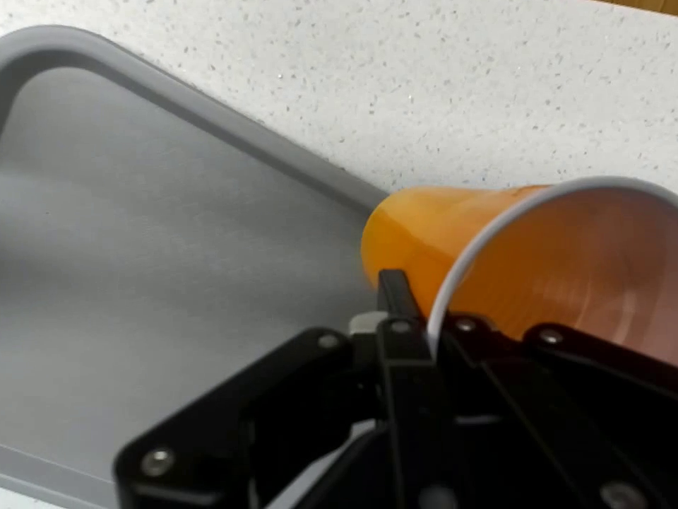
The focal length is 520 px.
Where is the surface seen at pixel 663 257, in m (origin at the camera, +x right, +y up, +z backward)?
(0.102, -0.001, -0.168)

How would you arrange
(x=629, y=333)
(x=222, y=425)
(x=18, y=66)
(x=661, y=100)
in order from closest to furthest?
(x=222, y=425) → (x=629, y=333) → (x=18, y=66) → (x=661, y=100)

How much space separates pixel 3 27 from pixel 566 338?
0.986ft

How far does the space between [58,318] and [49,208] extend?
0.074 m

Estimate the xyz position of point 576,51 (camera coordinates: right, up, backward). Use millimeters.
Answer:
(136, 117, -303)

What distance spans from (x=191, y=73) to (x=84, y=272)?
139 millimetres

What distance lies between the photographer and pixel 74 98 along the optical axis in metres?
0.275

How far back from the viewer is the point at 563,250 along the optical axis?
0.656 feet

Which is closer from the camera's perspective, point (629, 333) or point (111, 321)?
point (629, 333)

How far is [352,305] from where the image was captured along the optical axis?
34.4cm

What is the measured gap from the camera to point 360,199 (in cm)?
30.3

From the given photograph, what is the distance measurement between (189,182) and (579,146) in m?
0.238

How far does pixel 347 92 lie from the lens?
0.295 metres

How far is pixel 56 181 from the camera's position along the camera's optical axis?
0.290 m

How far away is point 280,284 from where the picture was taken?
33.2 cm

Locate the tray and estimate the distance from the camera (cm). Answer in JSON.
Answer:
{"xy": [101, 268], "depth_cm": 31.3}

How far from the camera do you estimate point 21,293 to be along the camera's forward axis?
31.2cm

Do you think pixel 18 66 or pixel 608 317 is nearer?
pixel 608 317
